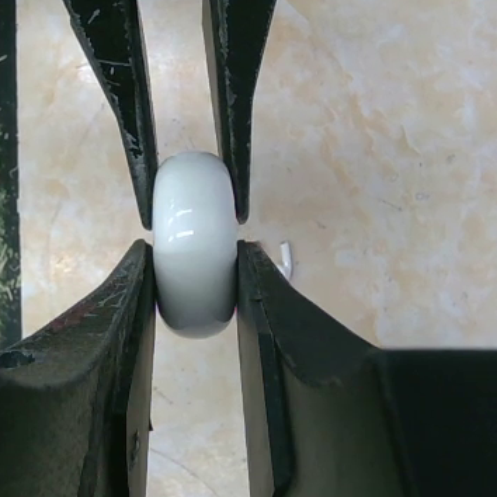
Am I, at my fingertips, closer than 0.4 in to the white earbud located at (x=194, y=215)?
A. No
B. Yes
A
